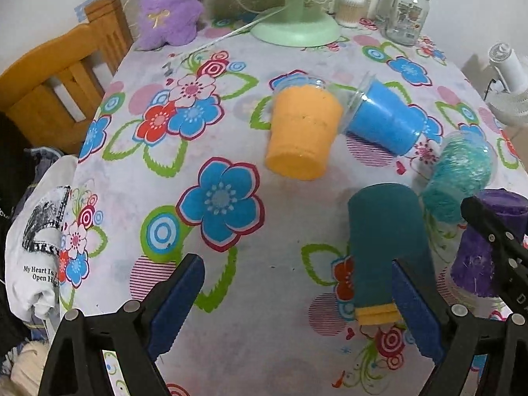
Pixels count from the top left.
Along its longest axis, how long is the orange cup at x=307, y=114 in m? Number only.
0.088

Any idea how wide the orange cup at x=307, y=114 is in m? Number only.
0.059

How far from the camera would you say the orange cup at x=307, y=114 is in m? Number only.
0.199

